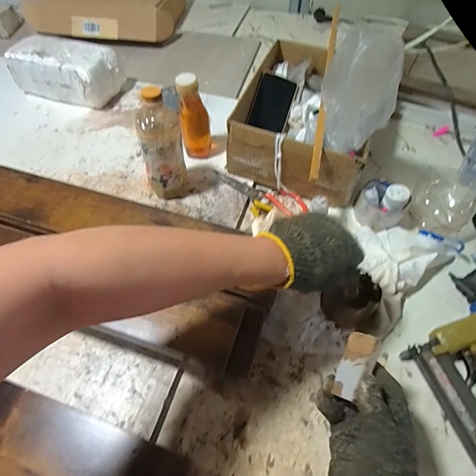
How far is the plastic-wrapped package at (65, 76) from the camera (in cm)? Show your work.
Edges: (3, 56), (126, 80)
True size ≈ 30.2 cm
Apparent size = sqrt((126 - 3)^2 + (80 - 56)^2) = 125 px
Focal length ≈ 330 px
Depth = focal length * true size / apparent size = 330 * 30.2 / 125 = 79.7 cm
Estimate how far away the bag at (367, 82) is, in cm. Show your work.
Edges: (372, 28), (346, 153)
True size ≈ 18.8 cm
Apparent size = sqrt((372 - 346)^2 + (153 - 28)^2) = 128 px
Depth = focal length * true size / apparent size = 330 * 18.8 / 128 = 48.5 cm
